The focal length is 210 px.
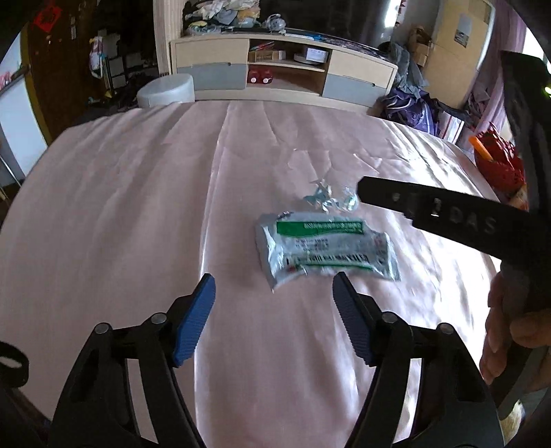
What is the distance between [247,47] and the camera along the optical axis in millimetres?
948

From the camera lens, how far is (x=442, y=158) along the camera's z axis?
34.1cm

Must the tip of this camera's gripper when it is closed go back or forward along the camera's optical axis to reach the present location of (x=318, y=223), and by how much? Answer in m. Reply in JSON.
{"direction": "forward", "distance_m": 0.047}

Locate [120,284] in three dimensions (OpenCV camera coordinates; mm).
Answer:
(-131, 53, 137)

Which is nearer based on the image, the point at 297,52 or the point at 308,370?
the point at 308,370

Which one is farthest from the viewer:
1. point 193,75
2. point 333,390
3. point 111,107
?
point 111,107

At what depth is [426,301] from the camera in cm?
16.0

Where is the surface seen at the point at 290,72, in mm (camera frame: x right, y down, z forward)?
(99, -1090, 1273)

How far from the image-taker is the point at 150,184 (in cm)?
20.2

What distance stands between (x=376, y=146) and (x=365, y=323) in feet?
1.031

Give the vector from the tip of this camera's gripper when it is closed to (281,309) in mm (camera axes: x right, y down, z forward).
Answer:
(4, 30, 17)

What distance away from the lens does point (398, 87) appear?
1.120 metres

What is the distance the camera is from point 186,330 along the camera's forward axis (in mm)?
72

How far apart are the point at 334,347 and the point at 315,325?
0.023 metres

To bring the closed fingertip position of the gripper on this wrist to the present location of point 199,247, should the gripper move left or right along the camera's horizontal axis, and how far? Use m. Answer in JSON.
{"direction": "left", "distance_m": 0.063}

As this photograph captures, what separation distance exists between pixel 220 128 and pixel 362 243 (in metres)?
0.239

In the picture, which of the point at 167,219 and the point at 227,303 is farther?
the point at 167,219

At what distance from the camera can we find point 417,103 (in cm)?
114.2

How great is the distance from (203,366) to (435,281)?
0.229 metres

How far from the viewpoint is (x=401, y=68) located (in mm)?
1057

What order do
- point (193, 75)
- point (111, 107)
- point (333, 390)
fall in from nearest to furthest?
point (333, 390), point (193, 75), point (111, 107)

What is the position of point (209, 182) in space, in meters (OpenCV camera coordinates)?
(-0.070, -0.041, 0.211)

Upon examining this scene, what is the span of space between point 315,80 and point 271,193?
144.2 cm

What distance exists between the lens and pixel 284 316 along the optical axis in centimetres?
14.5

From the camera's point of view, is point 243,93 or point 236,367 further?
point 243,93

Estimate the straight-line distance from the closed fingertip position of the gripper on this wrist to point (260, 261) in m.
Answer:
0.040

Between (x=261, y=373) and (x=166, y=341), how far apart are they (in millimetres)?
85
